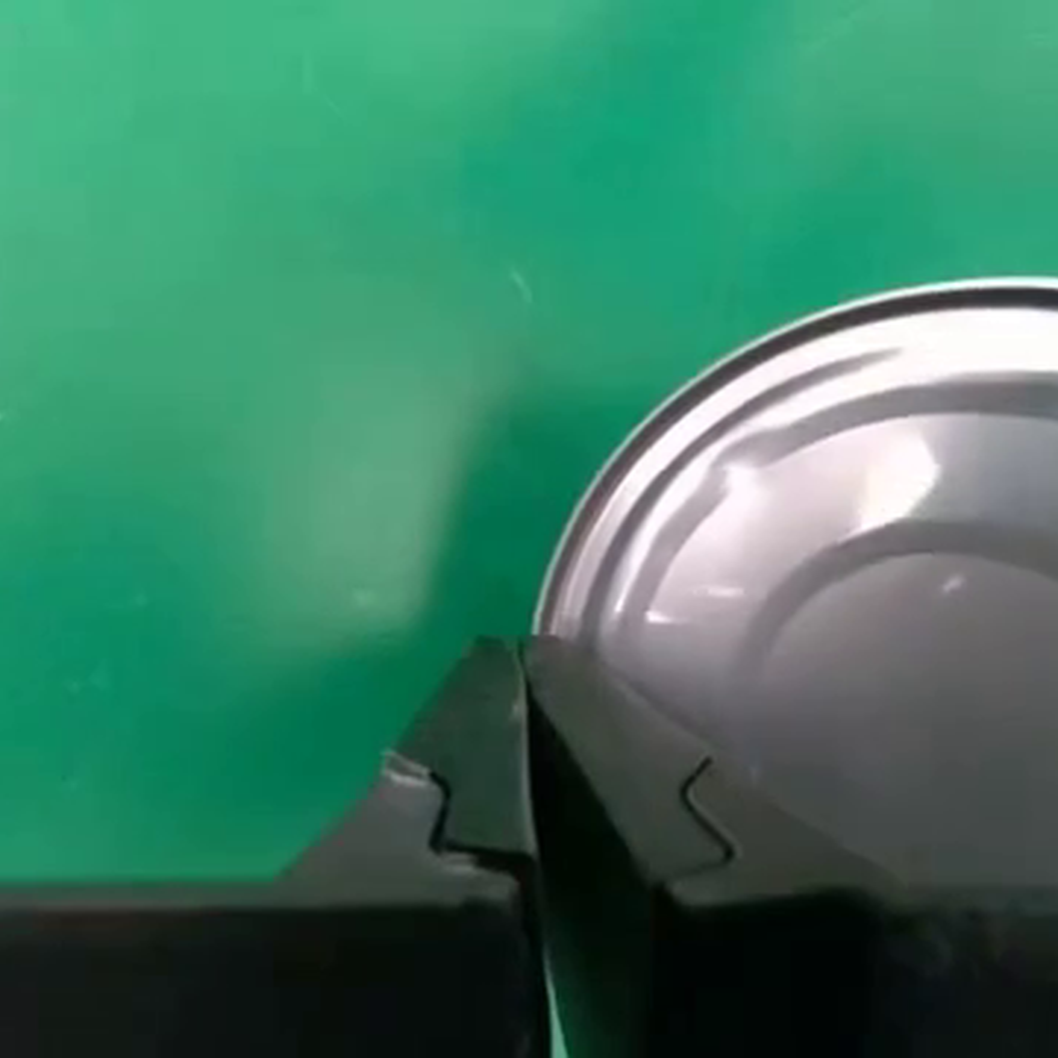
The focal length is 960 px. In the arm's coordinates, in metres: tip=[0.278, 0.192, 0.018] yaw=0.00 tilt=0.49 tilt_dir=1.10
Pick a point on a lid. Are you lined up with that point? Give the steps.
Lid: pixel (953, 562)
Spot straight below the gripper: (461, 678)
Offset right in the picture ≈ 0.059 m
Offset up in the picture ≈ 0.015 m
Picture right, in the arm's axes = (cos(yaw), sin(yaw)) = (cos(0.00), sin(0.00)) = (1.000, 0.000)
Picture up, in the arm's axes = (-sin(yaw), cos(yaw)) = (0.000, 1.000)
Move = offset right × picture right + offset up × picture up = 0.059 × (1.000, 0.000) + 0.015 × (0.000, 1.000) = (0.059, 0.015) m
Goal = tip + move = (0.278, 0.192) + (0.059, 0.015) = (0.337, 0.207) m
Length of the move = √(0.059² + 0.015²) = 0.061 m
Lined up (within 0.02 m)? 0.061 ≥ 0.02, so no
